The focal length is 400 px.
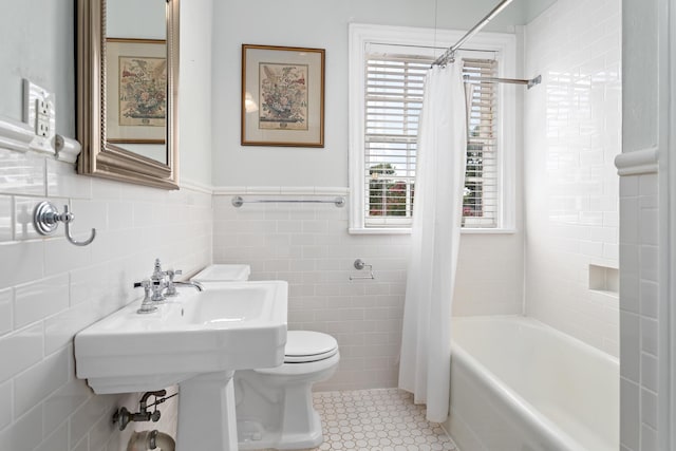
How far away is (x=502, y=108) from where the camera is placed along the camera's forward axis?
8.88ft

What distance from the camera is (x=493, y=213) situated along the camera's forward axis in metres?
2.74

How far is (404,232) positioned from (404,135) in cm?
65

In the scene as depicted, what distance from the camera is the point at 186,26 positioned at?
1.88 metres

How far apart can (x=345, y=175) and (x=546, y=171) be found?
1.24 m

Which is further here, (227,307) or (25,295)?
(227,307)

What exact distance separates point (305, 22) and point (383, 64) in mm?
565

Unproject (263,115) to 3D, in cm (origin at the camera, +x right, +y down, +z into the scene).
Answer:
(-46, -68, 249)

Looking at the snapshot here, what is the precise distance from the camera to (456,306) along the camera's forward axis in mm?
2666

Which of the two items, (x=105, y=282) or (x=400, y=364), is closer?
(x=105, y=282)

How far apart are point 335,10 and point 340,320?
77.7 inches

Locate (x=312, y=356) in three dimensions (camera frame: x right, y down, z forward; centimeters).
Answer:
(-12, 62, 190)

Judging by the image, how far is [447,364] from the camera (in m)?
2.08

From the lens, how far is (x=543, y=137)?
8.21 feet

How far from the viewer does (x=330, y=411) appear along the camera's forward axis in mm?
2305

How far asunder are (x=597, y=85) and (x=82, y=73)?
2277mm

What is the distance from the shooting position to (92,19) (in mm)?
931

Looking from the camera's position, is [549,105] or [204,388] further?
[549,105]

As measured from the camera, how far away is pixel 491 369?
2424 mm

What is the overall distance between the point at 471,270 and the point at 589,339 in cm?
76

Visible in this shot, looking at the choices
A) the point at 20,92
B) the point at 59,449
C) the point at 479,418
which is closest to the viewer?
the point at 20,92

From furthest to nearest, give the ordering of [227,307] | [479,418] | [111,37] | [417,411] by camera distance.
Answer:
[417,411] → [479,418] → [227,307] → [111,37]

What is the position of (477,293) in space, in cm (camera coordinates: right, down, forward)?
(94, 45, 268)
